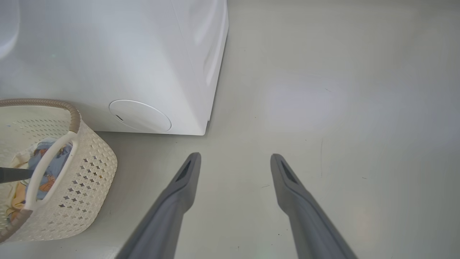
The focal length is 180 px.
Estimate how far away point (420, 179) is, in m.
0.296
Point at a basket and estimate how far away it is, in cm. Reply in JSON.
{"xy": [83, 169], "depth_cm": 27.2}
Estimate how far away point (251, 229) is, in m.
0.286
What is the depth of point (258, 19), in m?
0.618
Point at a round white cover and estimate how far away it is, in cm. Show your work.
Pixel: (140, 116)
Edges: (111, 102), (167, 130)
Size in the image = sqrt((167 - 111)^2 + (130 - 102)^2) = 63 px
Physical size ≈ 10.5 cm
Depth = focal length * physical size / size in the image = 180 * 10.5 / 63 = 30.0 cm
